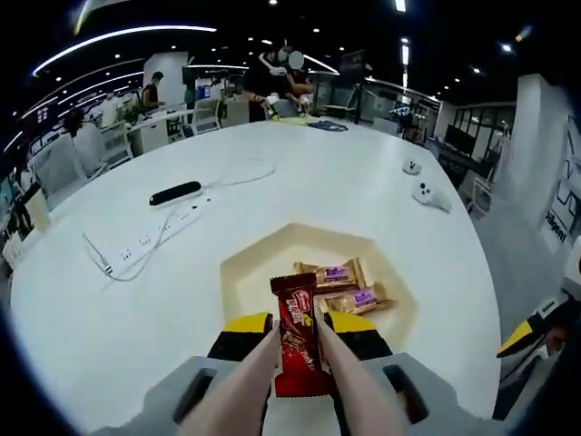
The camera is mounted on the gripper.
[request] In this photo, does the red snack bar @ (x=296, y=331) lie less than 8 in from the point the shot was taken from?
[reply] yes
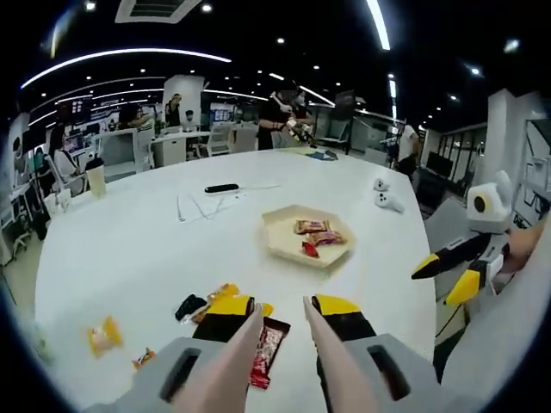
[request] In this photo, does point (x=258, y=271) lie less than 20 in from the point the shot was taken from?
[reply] yes
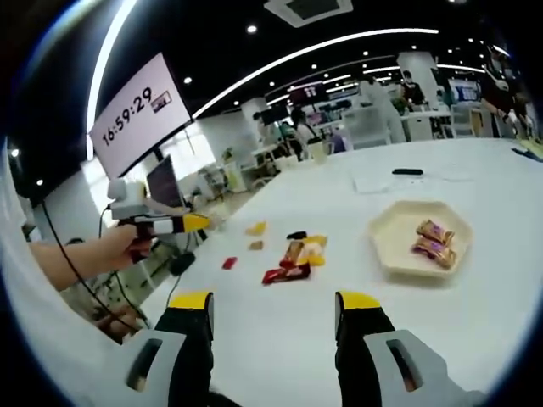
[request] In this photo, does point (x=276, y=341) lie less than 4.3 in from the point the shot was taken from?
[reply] no
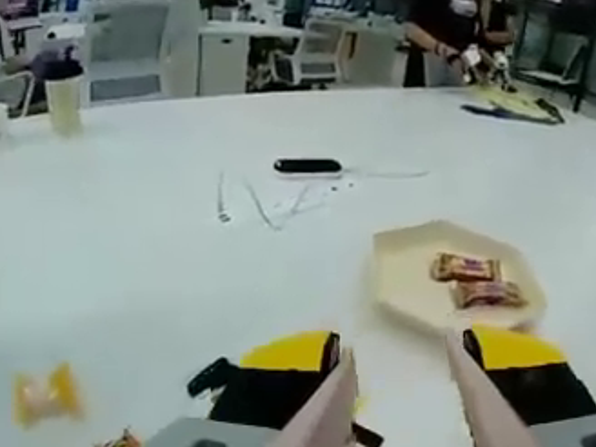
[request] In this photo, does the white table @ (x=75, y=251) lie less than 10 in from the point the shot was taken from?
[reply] no
